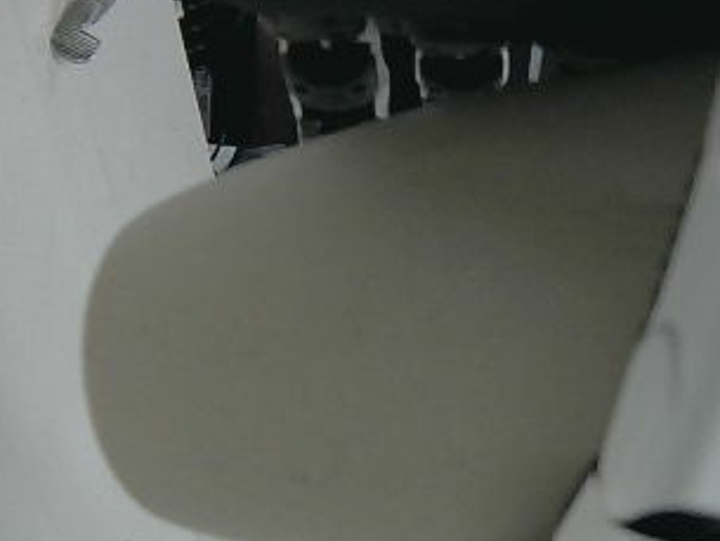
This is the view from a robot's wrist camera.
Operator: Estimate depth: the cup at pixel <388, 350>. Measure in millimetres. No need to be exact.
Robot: 136 millimeters
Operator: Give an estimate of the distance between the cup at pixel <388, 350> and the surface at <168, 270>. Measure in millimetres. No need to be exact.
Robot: 38 millimeters
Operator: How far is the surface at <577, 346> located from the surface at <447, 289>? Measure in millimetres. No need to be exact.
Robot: 18 millimeters
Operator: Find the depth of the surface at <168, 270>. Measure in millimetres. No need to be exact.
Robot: 156 millimeters
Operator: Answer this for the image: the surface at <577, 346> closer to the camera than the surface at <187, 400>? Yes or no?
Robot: yes
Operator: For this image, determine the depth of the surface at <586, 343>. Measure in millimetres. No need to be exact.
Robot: 125 millimeters
